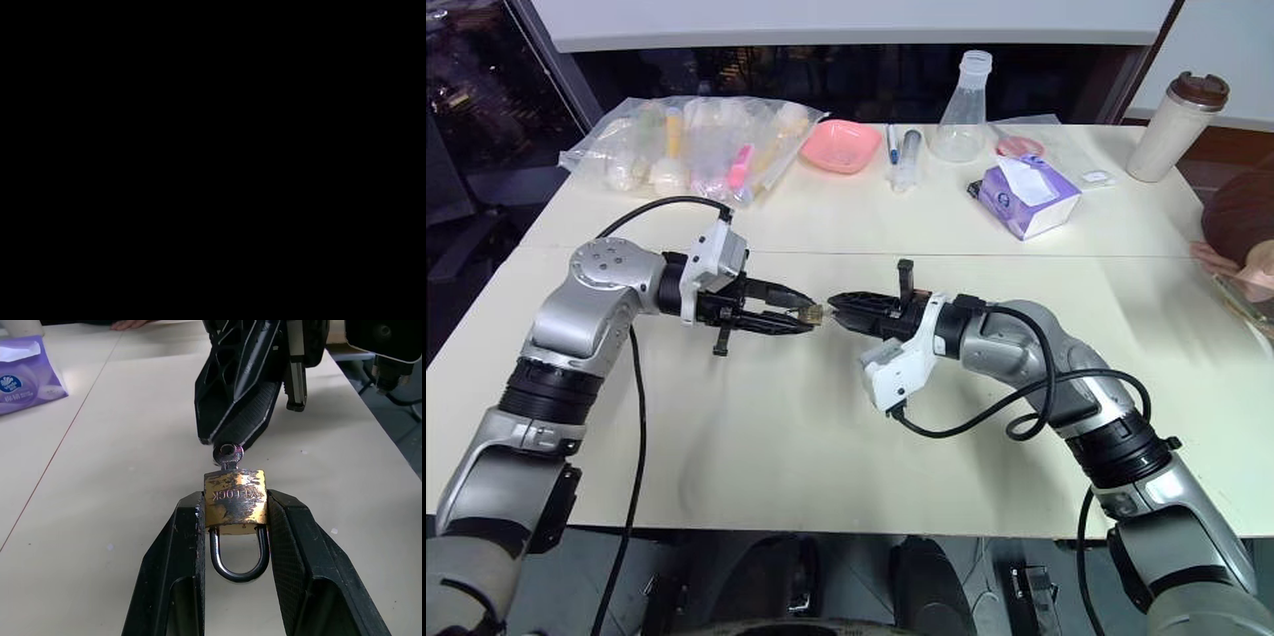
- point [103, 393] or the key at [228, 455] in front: the key at [228, 455]
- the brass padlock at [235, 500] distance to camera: 9.0 centimeters
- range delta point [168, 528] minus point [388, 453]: -18.7 centimeters
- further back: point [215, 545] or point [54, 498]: point [54, 498]
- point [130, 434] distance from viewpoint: 31.5 centimeters
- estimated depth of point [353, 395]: 33.8 centimeters
